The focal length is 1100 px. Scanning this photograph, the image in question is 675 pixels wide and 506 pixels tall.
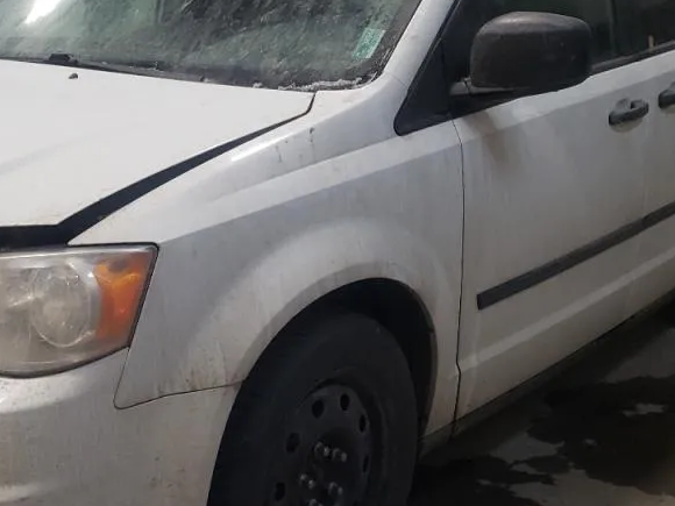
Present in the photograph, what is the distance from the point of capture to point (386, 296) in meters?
2.30

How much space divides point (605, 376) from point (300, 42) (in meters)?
2.09

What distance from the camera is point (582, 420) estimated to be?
3586 millimetres

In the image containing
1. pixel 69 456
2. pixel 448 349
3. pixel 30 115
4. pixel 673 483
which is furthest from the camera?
pixel 673 483

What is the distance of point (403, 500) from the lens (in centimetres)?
245

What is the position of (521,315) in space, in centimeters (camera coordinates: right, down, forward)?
(43, 15, 274)

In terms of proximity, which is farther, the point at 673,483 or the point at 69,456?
the point at 673,483

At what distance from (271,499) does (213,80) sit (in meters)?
0.87

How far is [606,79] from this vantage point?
295 centimetres

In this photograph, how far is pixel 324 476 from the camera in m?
2.21

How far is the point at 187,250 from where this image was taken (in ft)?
5.84

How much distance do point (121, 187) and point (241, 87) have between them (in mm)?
551

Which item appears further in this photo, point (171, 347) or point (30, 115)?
point (30, 115)

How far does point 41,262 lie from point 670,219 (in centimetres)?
225

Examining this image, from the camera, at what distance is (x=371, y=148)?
2.17 meters

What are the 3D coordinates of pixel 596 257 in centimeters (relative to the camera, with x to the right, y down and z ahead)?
(67, 1, 302)

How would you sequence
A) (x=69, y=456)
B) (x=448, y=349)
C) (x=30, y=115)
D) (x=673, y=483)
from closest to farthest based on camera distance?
(x=69, y=456)
(x=30, y=115)
(x=448, y=349)
(x=673, y=483)

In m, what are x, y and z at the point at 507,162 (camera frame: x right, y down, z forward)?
(0.38, -0.21, 2.55)

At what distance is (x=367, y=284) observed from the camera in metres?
2.22

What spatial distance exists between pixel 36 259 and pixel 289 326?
1.75ft

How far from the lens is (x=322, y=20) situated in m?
2.40

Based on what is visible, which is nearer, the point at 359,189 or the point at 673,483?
the point at 359,189

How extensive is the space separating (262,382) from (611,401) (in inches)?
81.2
